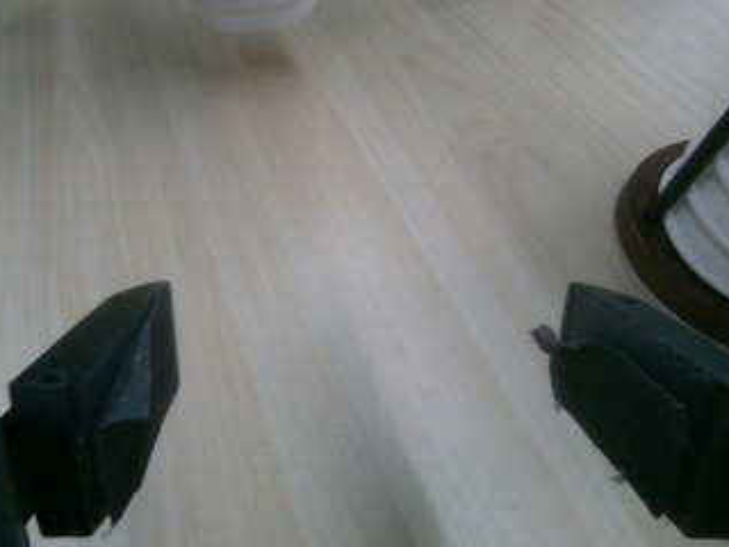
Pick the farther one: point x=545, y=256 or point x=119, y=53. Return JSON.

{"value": "point x=119, y=53"}

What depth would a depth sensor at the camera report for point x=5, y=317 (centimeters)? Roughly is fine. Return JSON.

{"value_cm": 17}

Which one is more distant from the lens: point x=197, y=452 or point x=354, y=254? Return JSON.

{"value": "point x=354, y=254"}

